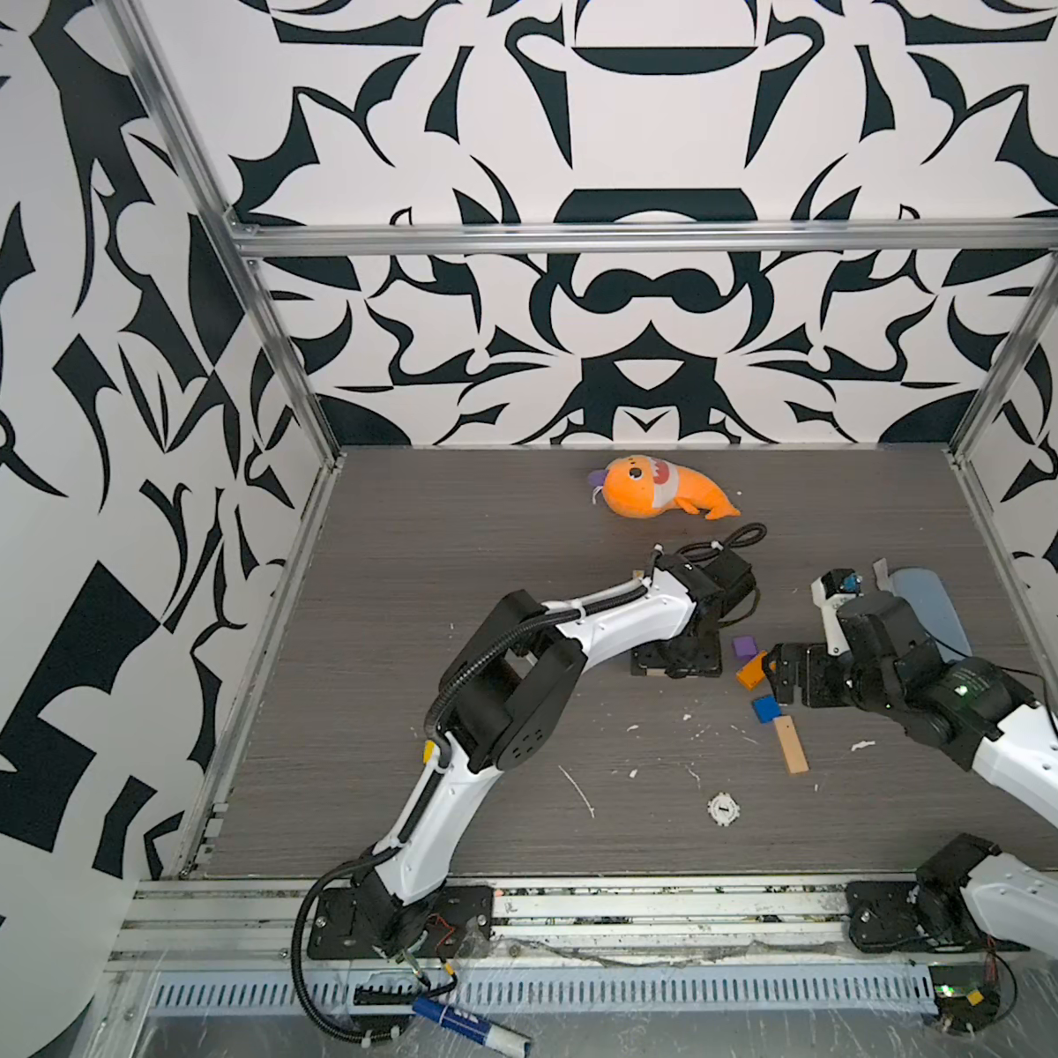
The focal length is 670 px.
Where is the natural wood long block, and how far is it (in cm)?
(791, 741), 88.3 cm
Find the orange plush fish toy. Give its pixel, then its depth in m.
(630, 487), 1.066 m
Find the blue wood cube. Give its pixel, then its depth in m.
(767, 710), 0.903 m
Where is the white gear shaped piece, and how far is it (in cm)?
(723, 808), 83.3 cm
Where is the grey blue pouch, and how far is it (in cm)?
(924, 592), 101.4 cm
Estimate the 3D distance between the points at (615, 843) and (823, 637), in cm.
35.9
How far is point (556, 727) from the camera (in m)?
0.584
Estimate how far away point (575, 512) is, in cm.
111.5
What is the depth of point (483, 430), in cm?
125.8
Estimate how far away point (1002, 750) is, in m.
0.512
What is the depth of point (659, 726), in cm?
90.5
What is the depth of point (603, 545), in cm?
110.5
